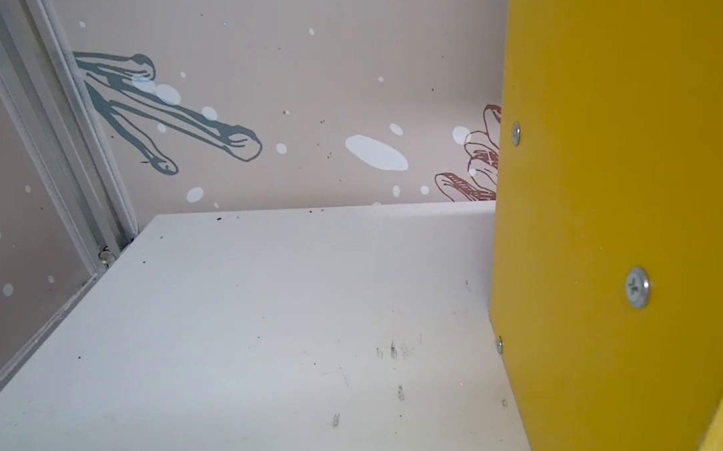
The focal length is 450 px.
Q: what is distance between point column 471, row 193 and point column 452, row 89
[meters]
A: 0.106
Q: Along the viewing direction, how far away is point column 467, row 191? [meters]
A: 0.496
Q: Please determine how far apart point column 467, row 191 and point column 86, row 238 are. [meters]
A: 0.379
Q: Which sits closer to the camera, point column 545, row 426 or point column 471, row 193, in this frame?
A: point column 545, row 426
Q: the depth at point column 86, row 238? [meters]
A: 0.508
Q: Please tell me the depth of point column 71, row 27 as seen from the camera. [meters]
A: 0.464
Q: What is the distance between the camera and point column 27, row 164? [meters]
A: 0.465
